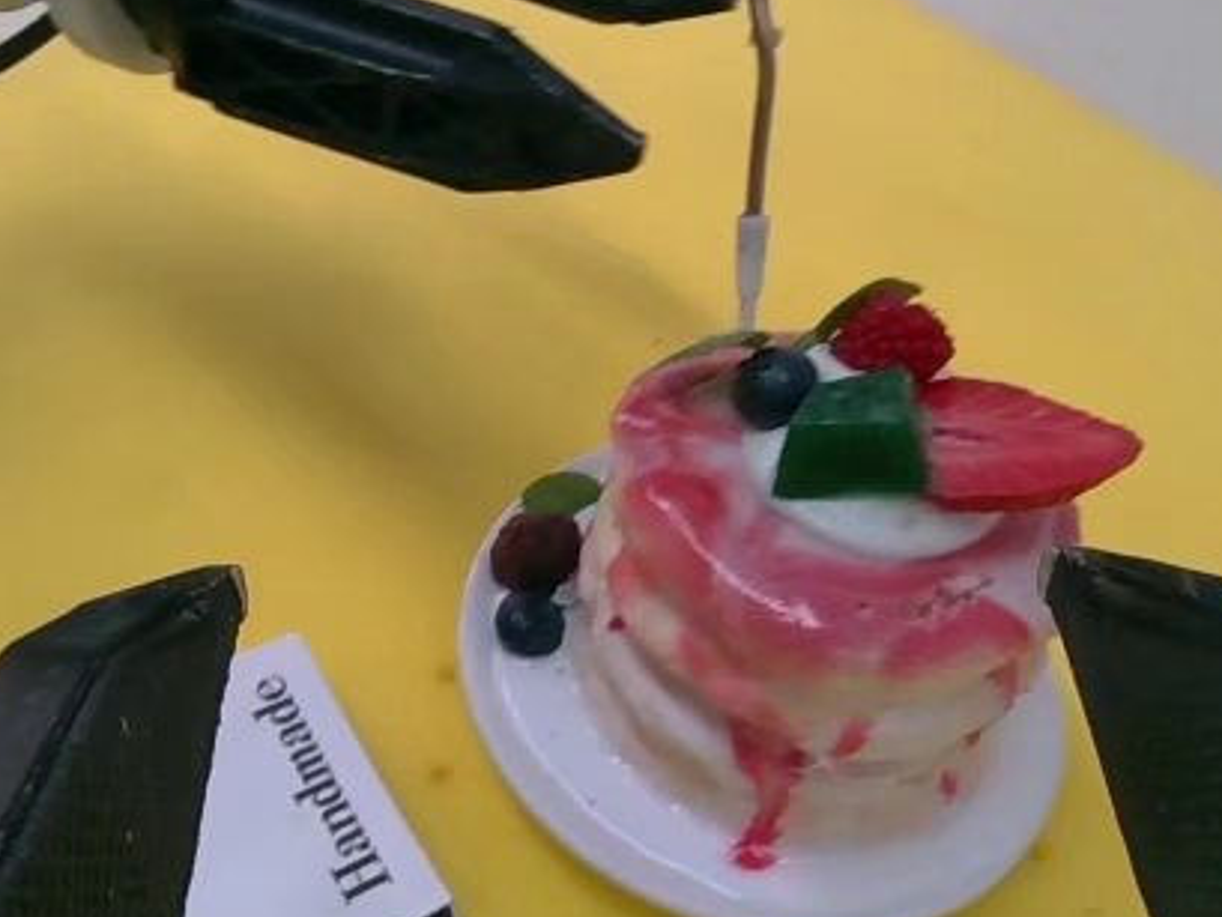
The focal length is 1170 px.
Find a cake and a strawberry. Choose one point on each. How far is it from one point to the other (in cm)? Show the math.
Cake: at (805, 625), depth ~ 18.1 cm
Strawberry: at (1011, 449), depth ~ 17.9 cm
Difference across the image ~ 4.2 cm
Depth difference = 18.1 - 17.9 = 0.2 cm
Distance = sqrt(difference across the image**2 + depth difference**2) = sqrt(4.2**2 + 0.2**2) = 4.2 cm
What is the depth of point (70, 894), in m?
0.067
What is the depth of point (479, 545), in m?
0.252
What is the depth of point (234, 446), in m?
0.282
